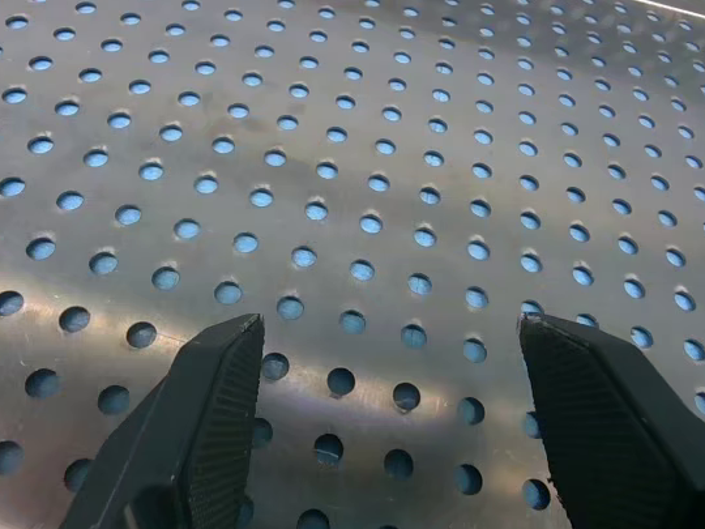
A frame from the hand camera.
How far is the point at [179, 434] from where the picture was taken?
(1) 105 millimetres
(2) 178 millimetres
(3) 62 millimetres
3
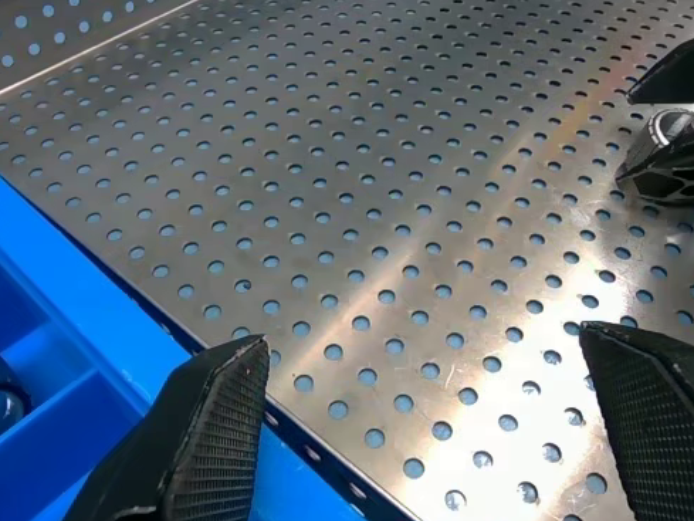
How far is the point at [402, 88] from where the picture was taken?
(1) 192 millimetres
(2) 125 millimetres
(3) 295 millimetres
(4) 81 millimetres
3
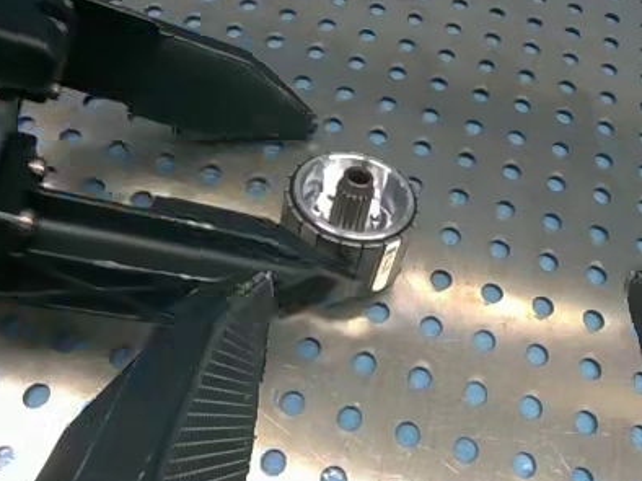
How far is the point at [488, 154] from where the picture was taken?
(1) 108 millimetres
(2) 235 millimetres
2
